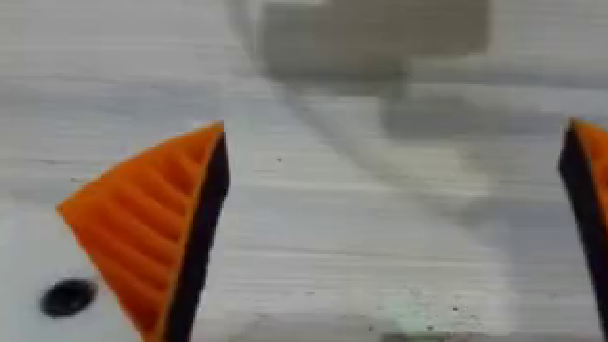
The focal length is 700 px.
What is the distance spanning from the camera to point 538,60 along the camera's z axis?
292mm

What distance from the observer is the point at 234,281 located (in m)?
0.372

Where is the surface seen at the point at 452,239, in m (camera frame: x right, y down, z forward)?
(0.073, 0.034, 0.342)

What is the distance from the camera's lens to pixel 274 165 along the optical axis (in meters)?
0.336

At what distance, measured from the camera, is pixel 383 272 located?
0.357m

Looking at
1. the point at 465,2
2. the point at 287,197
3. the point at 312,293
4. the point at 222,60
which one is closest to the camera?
the point at 465,2

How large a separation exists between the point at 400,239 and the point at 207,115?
111 mm

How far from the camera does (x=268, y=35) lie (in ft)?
1.001

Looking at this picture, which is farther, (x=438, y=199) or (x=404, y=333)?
(x=404, y=333)

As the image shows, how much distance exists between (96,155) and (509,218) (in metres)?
0.200

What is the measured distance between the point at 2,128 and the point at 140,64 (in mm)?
78

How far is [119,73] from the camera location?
324 mm

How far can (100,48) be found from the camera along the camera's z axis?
1.048 ft

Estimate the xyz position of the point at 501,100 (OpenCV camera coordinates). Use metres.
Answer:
(0.088, -0.031, 0.304)

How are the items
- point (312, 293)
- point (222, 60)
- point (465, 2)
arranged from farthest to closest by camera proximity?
point (312, 293), point (222, 60), point (465, 2)

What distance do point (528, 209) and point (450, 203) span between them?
38 mm

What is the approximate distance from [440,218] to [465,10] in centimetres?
10.5

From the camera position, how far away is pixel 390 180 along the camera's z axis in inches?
13.03

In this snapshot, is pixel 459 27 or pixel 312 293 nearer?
pixel 459 27

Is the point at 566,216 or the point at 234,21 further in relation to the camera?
the point at 566,216

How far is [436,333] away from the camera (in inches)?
14.64

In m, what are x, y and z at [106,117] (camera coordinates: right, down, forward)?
(-0.091, -0.025, 0.336)

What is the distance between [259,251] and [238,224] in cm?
1.8
